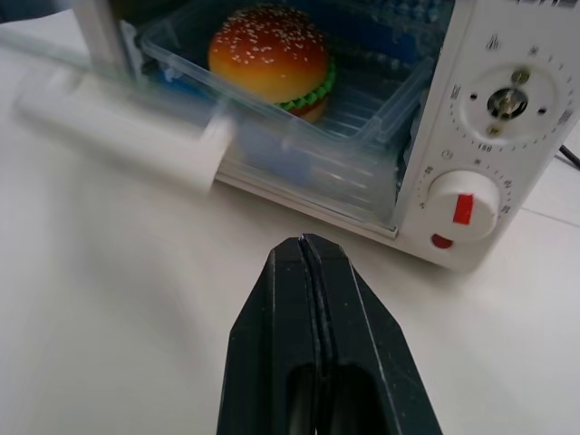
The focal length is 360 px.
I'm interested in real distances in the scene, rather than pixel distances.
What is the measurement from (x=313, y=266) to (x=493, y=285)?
8.85 inches

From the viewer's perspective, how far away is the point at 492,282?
248 millimetres

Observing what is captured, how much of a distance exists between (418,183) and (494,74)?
6.9cm

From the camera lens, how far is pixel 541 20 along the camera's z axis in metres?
0.138

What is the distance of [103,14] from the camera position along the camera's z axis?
10.04 inches

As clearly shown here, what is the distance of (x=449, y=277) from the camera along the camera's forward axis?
250mm

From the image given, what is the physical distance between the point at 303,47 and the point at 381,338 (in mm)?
261

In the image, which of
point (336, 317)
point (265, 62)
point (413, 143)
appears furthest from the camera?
point (265, 62)

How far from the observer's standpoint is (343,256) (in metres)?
0.077

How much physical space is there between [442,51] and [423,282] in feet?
0.493

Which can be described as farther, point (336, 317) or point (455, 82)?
point (455, 82)

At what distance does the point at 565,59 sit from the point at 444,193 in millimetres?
77

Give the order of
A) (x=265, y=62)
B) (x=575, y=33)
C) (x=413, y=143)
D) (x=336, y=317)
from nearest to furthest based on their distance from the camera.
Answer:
(x=336, y=317) < (x=575, y=33) < (x=413, y=143) < (x=265, y=62)

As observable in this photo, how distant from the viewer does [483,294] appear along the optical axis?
0.793 ft

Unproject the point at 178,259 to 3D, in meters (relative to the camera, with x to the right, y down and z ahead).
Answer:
(-0.079, 0.033, 0.268)

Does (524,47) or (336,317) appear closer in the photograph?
(336,317)

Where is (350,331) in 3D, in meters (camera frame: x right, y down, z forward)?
(0.011, 0.020, 0.061)

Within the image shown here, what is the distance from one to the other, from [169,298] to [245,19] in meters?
0.224

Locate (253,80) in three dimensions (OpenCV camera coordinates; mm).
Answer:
(-23, -101, 264)

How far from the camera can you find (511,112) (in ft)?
0.535

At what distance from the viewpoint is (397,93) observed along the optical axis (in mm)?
239

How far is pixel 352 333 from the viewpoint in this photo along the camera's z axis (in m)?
0.060

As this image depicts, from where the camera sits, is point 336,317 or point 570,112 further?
point 570,112
